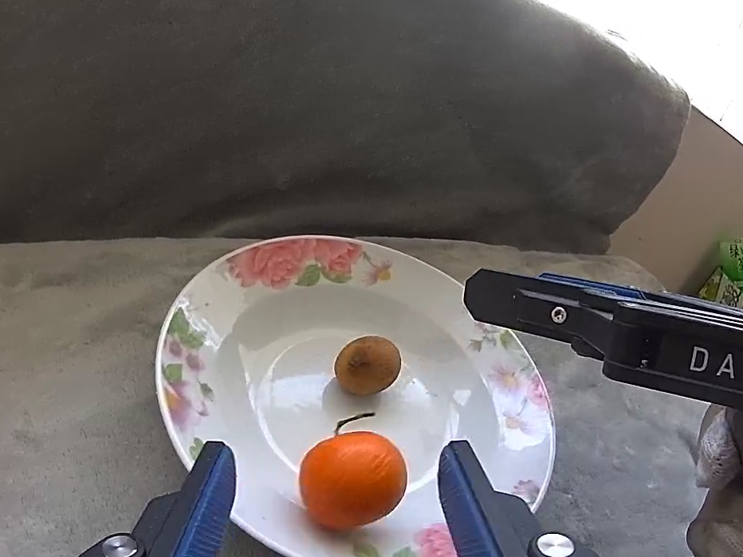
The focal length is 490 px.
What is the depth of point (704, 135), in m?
0.408
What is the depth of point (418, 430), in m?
0.225
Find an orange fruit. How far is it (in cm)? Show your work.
Location: (353, 478)
Opposite edges: (310, 517), (392, 443)
Span in the image = √((392 - 310)² + (517 - 443)²) = 110 px
Physical span ≈ 3.9 cm
Distance = focal length · physical span / span in the image = 490 · 3.9 / 110 = 17.4 cm
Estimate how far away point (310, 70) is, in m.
0.250
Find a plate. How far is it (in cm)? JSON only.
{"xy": [251, 341], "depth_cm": 22.4}
